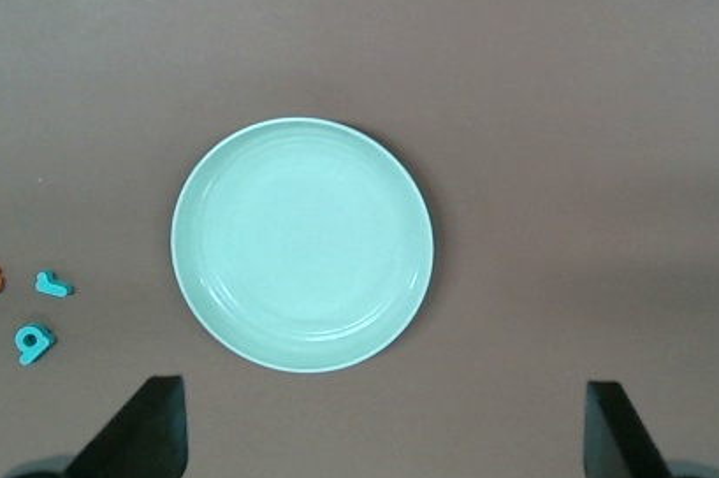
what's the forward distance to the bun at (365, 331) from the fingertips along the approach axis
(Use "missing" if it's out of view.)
missing
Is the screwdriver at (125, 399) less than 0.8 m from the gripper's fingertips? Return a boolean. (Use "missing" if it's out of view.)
missing
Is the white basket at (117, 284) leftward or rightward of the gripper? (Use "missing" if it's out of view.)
missing
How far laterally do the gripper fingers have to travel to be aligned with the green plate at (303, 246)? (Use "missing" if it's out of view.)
0.090 m to the left
